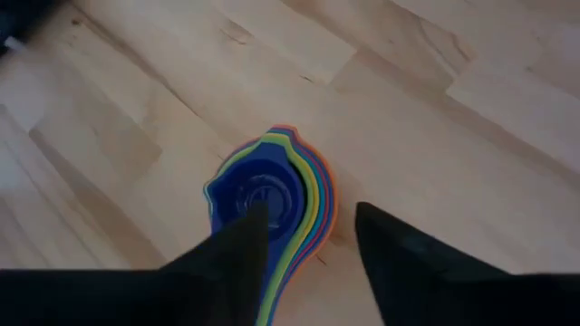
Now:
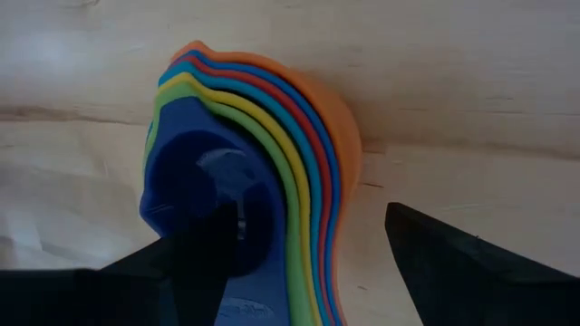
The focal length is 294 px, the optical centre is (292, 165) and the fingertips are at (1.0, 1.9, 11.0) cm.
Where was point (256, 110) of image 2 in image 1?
[310, 171]
